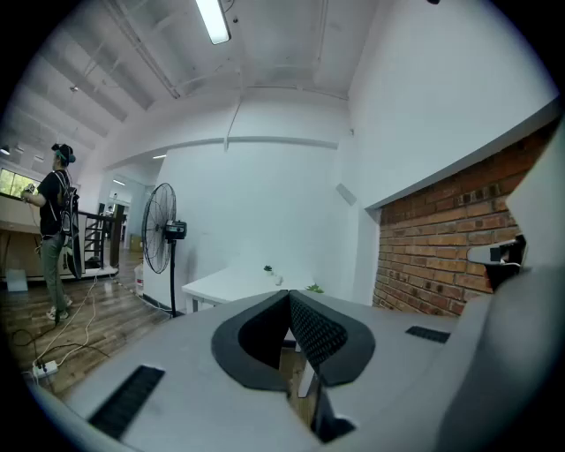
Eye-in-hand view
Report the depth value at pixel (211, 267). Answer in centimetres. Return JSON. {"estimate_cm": 113.6}
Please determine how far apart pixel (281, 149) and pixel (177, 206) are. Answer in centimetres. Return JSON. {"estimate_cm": 128.0}
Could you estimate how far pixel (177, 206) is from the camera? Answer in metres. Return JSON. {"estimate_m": 1.234}
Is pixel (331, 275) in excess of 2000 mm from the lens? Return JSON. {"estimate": false}
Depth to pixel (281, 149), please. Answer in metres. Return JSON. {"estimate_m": 1.261}
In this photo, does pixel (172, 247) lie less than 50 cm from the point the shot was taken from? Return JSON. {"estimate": false}
